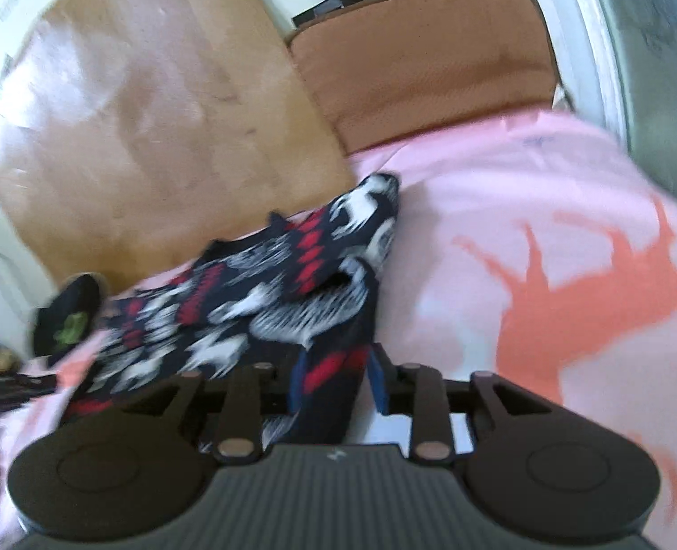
Prompt: What's the depth of the surface at (486, 453) in this frame (mm)?
Response: 53 mm

Prompt: What depth does the camera see the surface at (461, 167) at (mm)?
Response: 334 mm

Prompt: What's the camera's distance to the surface at (388, 100) (mm)?
Response: 393 mm

Prompt: Give an estimate of the distance between the surface at (413, 324) and the surface at (486, 453). Use mm.
Response: 147 mm

Prompt: What distance is the surface at (560, 44) from the camera at (mm)?
Response: 327 mm

Prompt: The surface at (413, 324) vs the surface at (110, 518): is the first one farther from the camera? True or false?
Response: true

Prompt: i need the depth for the surface at (466, 104)
Use mm.
Response: 391 mm

